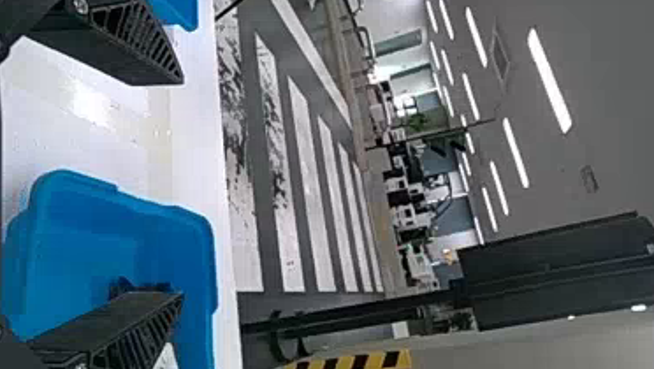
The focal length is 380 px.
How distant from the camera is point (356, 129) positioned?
7.345m

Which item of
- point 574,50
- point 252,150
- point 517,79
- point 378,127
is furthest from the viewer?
point 378,127

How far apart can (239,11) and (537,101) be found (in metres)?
3.897

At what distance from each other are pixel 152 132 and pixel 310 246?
2.968 metres

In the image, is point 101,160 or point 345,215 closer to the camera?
point 101,160

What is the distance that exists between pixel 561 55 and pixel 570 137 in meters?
0.904

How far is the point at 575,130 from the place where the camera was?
4.016 metres

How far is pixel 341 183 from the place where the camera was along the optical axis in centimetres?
533.3

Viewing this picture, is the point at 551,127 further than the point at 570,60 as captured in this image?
Yes

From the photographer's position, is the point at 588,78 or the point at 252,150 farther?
the point at 588,78

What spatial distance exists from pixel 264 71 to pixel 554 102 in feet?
10.591

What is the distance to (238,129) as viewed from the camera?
260.2 centimetres

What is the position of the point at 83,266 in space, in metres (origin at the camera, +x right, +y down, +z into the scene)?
(-0.259, 0.087, 0.398)

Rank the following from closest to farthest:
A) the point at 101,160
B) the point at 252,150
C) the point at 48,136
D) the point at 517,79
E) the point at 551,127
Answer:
the point at 48,136, the point at 101,160, the point at 252,150, the point at 551,127, the point at 517,79

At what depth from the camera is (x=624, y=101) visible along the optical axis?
2.984 m

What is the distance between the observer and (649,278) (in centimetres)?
139.7

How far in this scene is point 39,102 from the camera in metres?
0.396

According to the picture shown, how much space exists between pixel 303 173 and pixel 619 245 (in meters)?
2.706

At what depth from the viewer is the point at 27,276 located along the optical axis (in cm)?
28.6

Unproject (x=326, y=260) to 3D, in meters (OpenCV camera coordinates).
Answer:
(-0.012, 0.757, 3.775)

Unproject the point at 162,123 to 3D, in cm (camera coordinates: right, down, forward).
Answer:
(-25.5, -9.4, 58.6)

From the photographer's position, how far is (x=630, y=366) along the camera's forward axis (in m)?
1.885

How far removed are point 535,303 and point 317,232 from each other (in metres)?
2.414
